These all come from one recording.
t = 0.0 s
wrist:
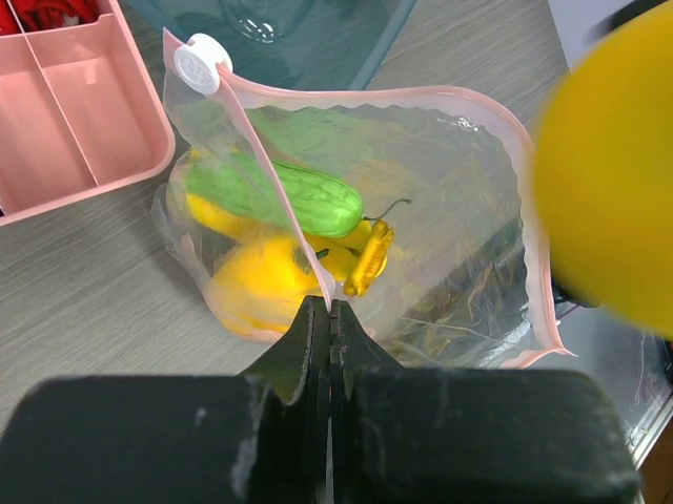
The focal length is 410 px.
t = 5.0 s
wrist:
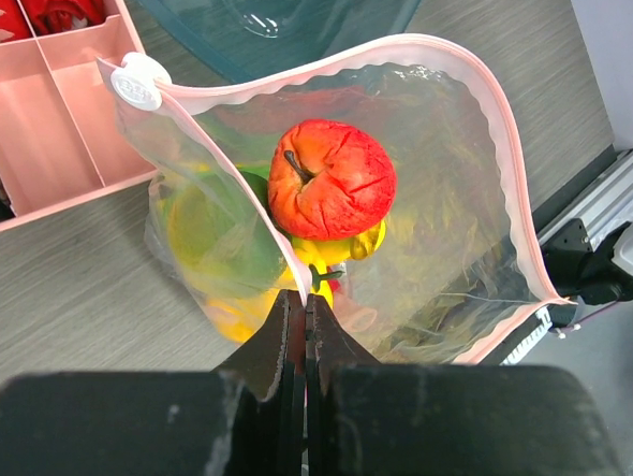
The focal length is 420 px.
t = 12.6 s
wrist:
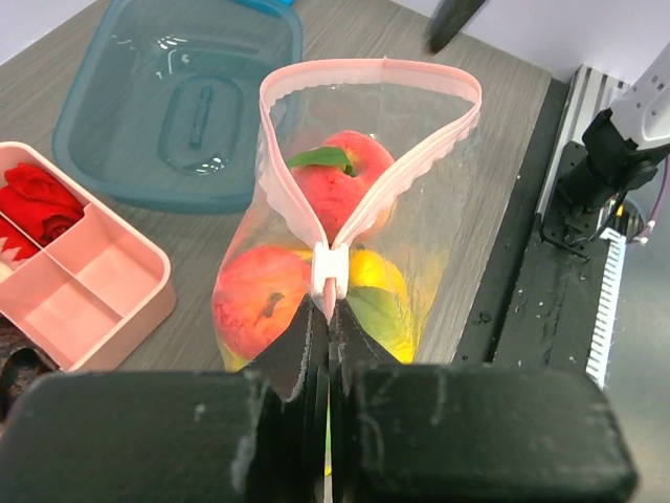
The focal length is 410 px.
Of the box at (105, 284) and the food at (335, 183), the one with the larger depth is the box.
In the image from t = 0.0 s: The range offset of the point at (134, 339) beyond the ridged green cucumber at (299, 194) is 125mm.
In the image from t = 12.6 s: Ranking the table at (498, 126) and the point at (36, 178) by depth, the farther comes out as the table at (498, 126).
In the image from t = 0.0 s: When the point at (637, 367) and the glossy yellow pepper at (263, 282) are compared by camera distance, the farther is the point at (637, 367).
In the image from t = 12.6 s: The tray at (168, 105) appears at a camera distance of 558mm.
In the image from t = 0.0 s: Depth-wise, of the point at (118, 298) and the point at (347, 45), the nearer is the point at (118, 298).
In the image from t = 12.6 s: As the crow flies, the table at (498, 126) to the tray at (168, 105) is 489mm.
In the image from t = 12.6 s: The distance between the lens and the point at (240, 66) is 607mm.
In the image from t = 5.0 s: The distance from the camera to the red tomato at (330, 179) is 206mm.
